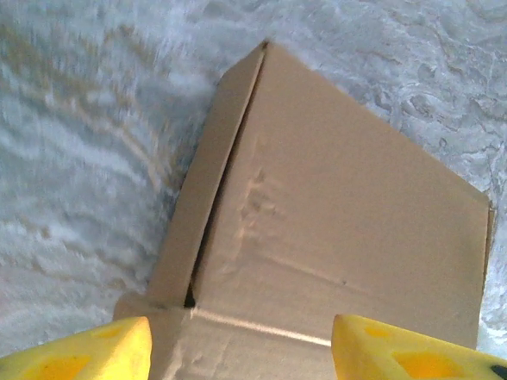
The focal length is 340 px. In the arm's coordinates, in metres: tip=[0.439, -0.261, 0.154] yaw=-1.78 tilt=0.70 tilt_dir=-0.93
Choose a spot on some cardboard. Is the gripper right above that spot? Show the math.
Cardboard: pixel (314, 215)
Where the gripper would land: (134, 274)
Offset right in the picture ≈ 0.093 m
Offset up in the picture ≈ 0.036 m
Picture right, in the arm's axes = (cos(yaw), sin(yaw)) = (cos(-1.78), sin(-1.78)) = (-0.208, -0.978)
Picture up, in the arm's axes = (-sin(yaw), cos(yaw)) = (0.978, -0.208)
Move = offset right · picture right + offset up · picture up = 0.093 · (-0.208, -0.978) + 0.036 · (0.978, -0.208) = (0.016, -0.098) m
Target = tip + move = (0.439, -0.261) + (0.016, -0.098) = (0.455, -0.359) m
Distance to move = √(0.016² + (-0.098)²) = 0.099 m
Lined up (within 0.02 m)? 0.099 ≥ 0.02, so no
